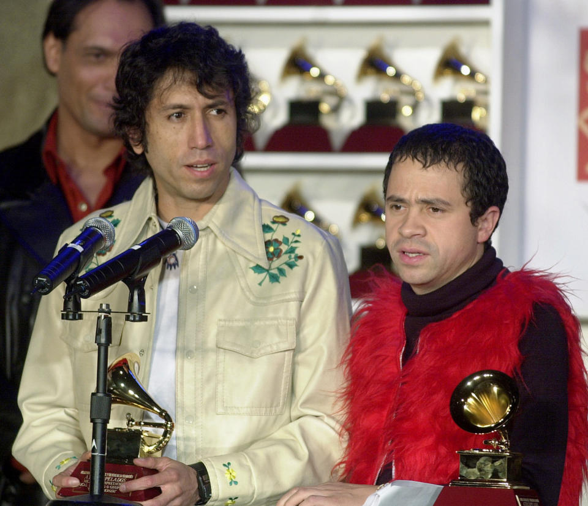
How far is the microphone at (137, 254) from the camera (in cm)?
997.1
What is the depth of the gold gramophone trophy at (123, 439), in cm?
1011.4
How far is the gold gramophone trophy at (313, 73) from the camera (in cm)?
1132.5
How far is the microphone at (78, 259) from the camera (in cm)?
994.4
